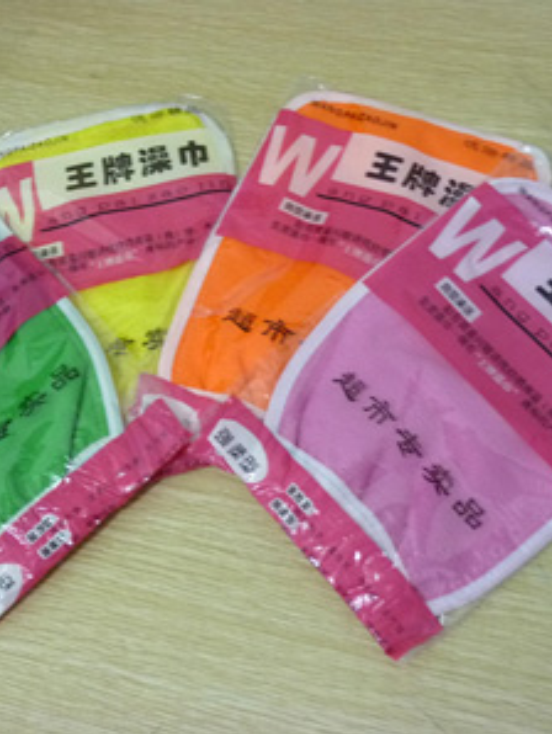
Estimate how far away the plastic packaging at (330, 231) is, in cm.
62.4
